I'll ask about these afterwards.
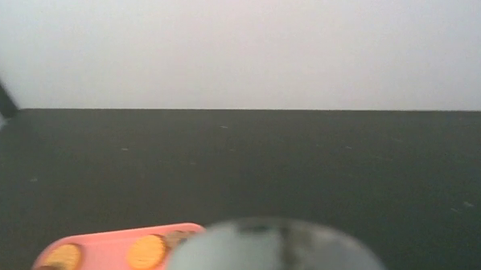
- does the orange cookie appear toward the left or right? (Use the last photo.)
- left
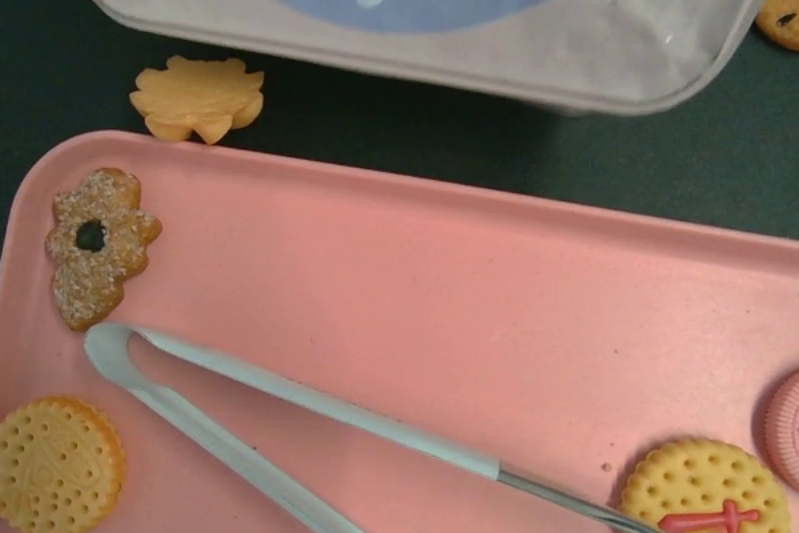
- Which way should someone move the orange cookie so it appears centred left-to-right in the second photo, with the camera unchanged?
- right
